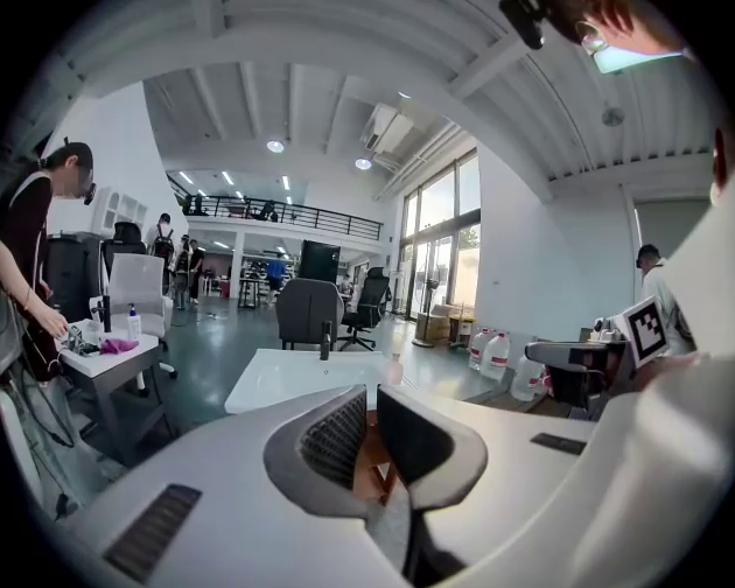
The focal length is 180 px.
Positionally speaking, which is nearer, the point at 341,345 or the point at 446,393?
the point at 446,393

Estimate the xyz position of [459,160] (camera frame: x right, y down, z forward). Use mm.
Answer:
(2383, -3505, 3684)

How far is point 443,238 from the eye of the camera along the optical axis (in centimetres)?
418.8

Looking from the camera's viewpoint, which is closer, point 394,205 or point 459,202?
point 459,202

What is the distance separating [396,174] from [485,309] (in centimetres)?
513.8

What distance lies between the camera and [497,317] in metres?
2.418

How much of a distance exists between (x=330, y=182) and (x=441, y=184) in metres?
4.242

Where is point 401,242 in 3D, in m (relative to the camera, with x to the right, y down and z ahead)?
(1.195, -1.812, 5.965)

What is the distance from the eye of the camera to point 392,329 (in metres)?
3.817

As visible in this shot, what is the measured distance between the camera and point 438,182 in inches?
178.52

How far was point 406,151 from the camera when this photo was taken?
483.9 cm

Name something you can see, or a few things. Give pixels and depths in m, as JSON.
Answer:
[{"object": "basin", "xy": [298, 377], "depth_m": 0.615}]

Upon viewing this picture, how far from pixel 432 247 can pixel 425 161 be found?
2.582 metres

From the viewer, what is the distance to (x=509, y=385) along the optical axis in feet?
5.050

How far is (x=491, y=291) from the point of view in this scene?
8.463 ft

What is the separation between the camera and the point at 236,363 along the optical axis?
1388mm

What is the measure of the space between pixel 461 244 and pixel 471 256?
448mm

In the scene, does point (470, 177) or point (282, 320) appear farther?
point (470, 177)
